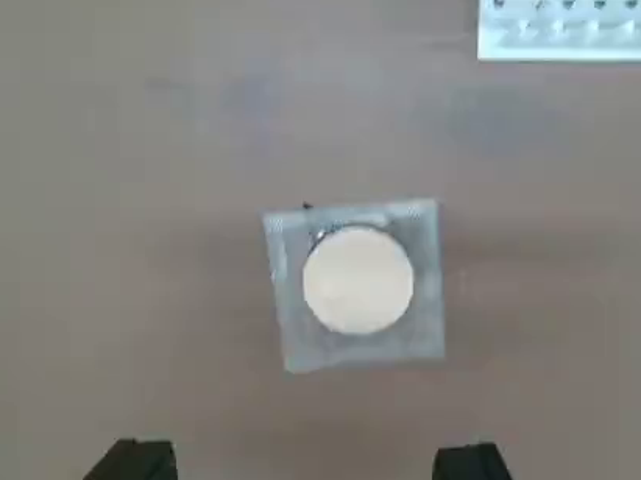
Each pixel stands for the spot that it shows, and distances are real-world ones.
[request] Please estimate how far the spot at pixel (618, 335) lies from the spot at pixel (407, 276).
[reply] 26.7 cm
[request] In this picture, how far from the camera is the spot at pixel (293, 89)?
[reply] 56.0 cm
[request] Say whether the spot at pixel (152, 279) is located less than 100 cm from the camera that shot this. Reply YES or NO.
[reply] YES
